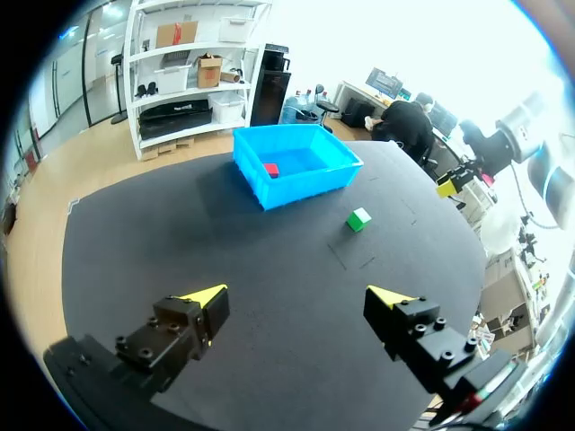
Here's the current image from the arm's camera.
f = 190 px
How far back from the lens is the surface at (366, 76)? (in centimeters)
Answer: 216 centimeters.
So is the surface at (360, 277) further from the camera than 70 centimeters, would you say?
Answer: no
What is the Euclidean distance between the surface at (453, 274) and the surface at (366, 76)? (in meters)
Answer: About 3.05 meters.
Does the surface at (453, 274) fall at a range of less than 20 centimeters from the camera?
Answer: no
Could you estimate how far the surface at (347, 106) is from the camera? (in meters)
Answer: About 2.47 meters from the camera.
